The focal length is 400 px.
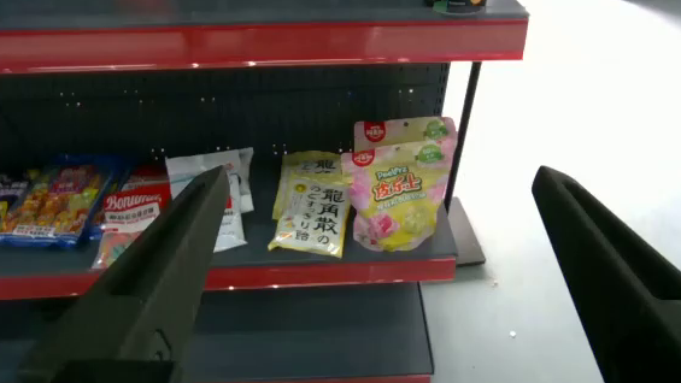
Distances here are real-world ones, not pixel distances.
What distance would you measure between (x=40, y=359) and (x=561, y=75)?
2.418 m

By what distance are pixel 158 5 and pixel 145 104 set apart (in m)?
0.408

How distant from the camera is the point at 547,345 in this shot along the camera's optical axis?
114.6cm

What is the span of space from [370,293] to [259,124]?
0.528m

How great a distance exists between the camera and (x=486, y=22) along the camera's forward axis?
389mm

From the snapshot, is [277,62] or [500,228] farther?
[500,228]

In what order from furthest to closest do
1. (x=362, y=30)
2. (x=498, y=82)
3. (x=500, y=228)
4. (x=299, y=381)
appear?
(x=498, y=82), (x=500, y=228), (x=299, y=381), (x=362, y=30)

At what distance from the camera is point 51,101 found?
0.778 metres

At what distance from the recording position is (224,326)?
1.011 metres

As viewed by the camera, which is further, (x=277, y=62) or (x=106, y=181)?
(x=106, y=181)

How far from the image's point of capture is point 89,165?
82.0 centimetres

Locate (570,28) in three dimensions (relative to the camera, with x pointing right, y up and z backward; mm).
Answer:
(1413, 1001, -2398)

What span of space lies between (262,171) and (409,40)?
51.4 centimetres

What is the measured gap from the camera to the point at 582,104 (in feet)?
6.226

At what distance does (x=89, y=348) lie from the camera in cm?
6.8

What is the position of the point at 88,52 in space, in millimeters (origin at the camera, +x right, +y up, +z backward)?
(-239, 133, -383)

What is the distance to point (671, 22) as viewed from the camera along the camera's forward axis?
2426 mm
